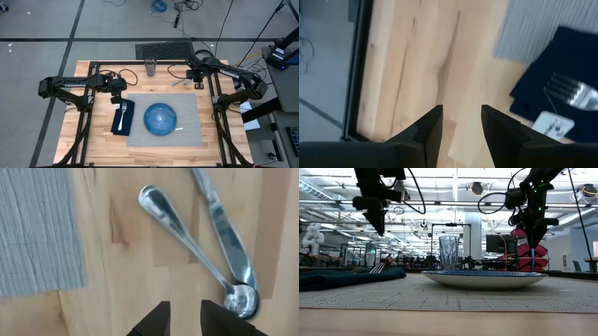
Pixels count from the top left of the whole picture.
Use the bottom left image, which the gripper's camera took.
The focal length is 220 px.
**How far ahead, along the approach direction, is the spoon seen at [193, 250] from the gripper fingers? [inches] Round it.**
approx. 4 inches

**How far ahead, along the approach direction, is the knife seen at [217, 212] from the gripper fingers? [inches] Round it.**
approx. 4 inches

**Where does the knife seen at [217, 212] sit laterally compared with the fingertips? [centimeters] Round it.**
4 centimeters to the right

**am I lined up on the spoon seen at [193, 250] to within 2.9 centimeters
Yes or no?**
yes

